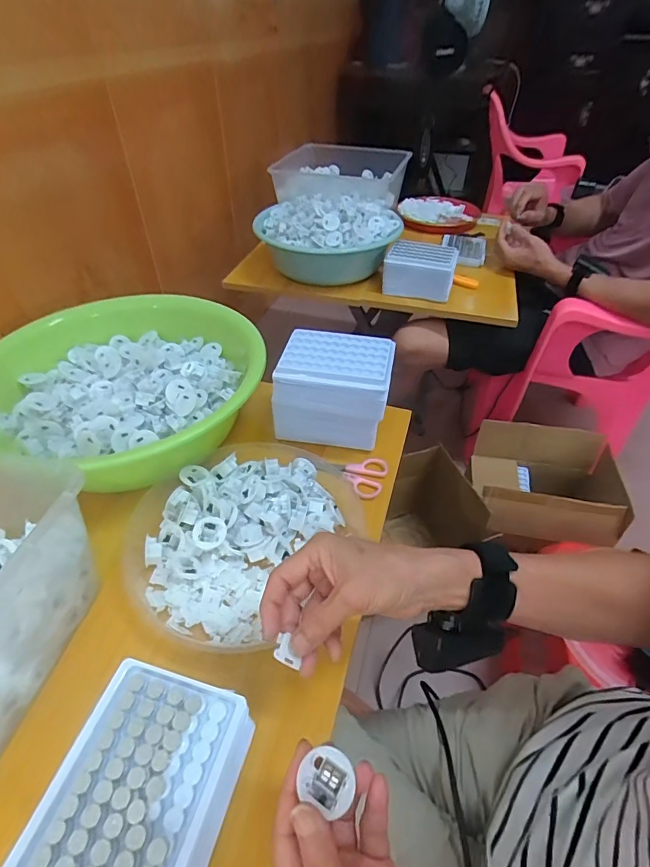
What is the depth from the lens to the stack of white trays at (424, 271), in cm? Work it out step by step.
Opposite edges: (382, 266), (454, 275)
Real size across the view ≈ 14.3 cm
Apparent size = √((454 - 382)² + (275 - 266)²) = 73 px
Focal length ≈ 440 px
Distance = focal length × real size / apparent size = 440 × 14.3 / 73 = 86.2 cm
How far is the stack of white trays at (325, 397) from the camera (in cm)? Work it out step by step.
Opposite edges: (272, 381), (388, 396)
Real size across the view ≈ 14.5 cm
Apparent size = √((388 - 272)² + (396 - 381)²) = 117 px
Distance = focal length × real size / apparent size = 440 × 14.5 / 117 = 54.5 cm
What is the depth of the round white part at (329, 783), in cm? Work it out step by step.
Opposite edges: (328, 745), (329, 822)
Real size across the view ≈ 4.4 cm
Apparent size = √((329 - 328)² + (822 - 745)²) = 77 px
Distance = focal length × real size / apparent size = 440 × 4.4 / 77 = 25.1 cm
